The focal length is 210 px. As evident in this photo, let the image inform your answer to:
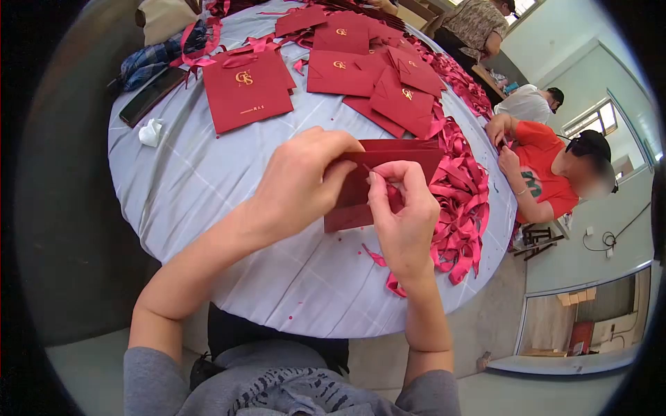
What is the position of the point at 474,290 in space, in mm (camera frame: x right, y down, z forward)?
(283, 171, 371)

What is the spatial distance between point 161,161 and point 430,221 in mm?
380

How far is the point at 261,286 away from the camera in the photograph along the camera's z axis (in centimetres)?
25.0

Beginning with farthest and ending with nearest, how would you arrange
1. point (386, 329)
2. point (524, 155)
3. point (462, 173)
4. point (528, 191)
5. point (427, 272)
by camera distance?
1. point (524, 155)
2. point (528, 191)
3. point (462, 173)
4. point (386, 329)
5. point (427, 272)

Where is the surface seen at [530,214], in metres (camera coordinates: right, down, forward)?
(0.714, 0.014, 0.579)

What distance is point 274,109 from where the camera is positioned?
1.057ft

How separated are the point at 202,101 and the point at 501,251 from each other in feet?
2.497

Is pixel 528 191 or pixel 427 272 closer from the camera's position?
pixel 427 272

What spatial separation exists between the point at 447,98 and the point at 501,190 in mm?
351

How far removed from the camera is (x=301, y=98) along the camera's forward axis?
0.359 m

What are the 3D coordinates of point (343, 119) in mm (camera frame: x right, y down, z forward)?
(3, -175, 381)

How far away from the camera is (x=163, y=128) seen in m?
0.246

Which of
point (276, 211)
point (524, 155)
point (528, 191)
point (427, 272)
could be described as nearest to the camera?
point (276, 211)

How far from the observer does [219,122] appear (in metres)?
0.283

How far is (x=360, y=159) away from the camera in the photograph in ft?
0.704

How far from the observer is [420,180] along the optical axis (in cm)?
18.3

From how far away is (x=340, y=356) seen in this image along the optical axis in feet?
1.459

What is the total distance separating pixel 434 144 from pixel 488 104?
2.580ft

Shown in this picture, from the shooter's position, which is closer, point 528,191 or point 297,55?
point 297,55

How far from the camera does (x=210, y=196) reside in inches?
10.08

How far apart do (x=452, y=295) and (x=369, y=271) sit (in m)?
0.192

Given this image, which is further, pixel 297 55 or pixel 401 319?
pixel 297 55

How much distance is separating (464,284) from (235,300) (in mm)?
410
